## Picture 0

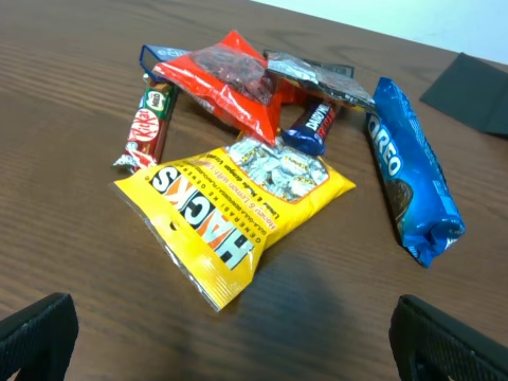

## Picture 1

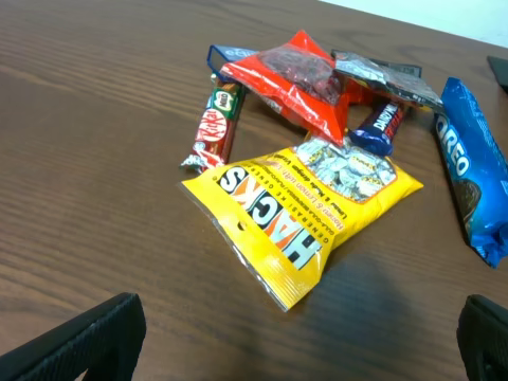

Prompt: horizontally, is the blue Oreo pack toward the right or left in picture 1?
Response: right

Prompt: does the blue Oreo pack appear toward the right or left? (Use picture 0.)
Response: right

